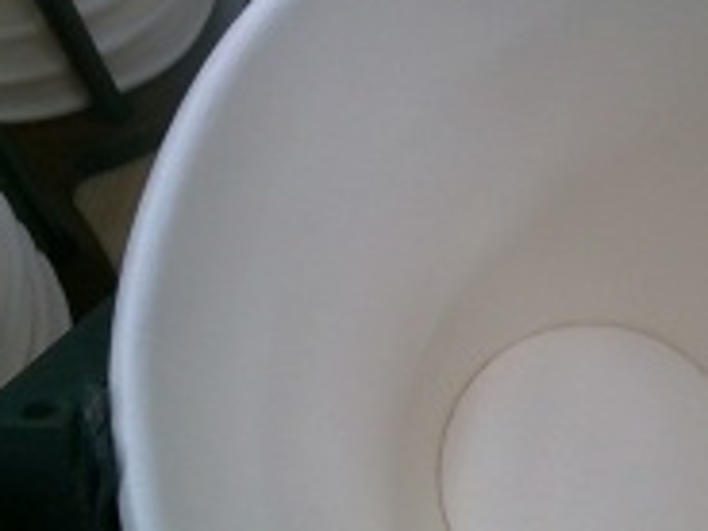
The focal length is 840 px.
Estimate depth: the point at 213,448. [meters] approximately 0.079 meters
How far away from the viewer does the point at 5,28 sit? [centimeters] approximately 18.5 centimeters
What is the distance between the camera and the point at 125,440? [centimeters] approximately 7.1 centimeters
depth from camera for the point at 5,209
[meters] approximately 0.169 meters
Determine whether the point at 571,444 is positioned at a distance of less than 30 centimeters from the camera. yes
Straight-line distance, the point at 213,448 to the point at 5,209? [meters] approximately 0.107 meters
